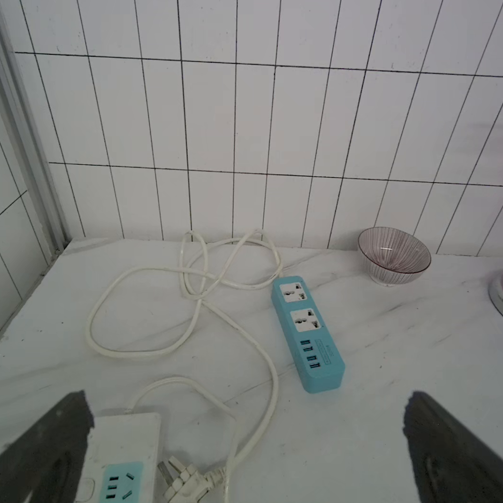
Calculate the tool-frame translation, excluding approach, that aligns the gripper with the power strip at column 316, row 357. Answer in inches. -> Move 3.6 in to the right and 8.5 in down.
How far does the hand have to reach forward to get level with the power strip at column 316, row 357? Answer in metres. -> Something like 0.213 m.
